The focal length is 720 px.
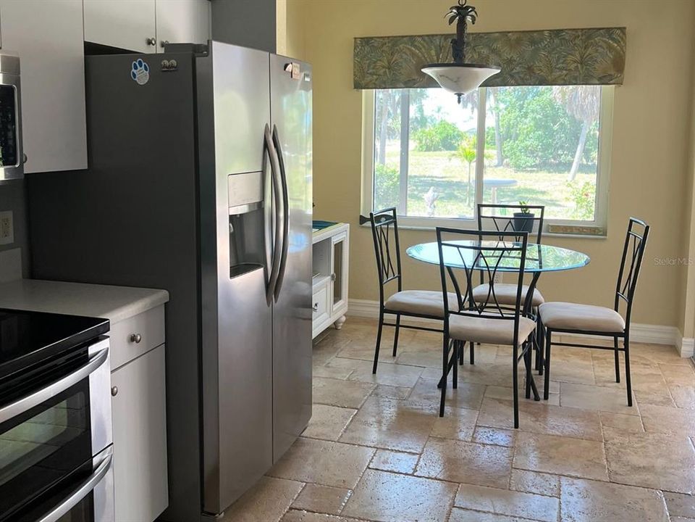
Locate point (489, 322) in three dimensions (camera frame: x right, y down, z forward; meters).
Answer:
(0.74, 0.32, 3.73)

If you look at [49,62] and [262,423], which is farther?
[262,423]

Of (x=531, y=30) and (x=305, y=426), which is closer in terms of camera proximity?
(x=305, y=426)

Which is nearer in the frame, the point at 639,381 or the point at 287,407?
the point at 287,407

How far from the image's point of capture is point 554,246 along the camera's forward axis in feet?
15.6

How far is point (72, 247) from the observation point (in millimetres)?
2658

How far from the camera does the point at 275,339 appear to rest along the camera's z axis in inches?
118

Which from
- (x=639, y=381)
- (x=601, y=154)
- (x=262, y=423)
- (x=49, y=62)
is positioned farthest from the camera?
(x=601, y=154)

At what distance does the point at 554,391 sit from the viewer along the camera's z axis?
414 centimetres

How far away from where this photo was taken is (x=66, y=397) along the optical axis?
2.00 m

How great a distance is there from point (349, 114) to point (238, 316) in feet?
10.4

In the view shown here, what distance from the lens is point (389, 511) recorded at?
9.21 feet

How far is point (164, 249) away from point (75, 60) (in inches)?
28.1

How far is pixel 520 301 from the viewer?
3582mm

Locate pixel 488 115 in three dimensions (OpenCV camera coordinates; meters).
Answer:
(1.04, -1.07, 5.30)

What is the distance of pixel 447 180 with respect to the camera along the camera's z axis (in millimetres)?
5488

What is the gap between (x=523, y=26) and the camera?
16.4ft

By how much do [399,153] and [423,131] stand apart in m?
0.25

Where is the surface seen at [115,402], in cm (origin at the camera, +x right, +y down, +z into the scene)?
(-74, 45, 229)

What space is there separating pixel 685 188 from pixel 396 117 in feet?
6.97

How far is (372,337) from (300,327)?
1.98 m

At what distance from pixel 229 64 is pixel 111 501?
1492 millimetres

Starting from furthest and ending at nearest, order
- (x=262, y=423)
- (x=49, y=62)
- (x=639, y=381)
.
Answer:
(x=639, y=381)
(x=262, y=423)
(x=49, y=62)
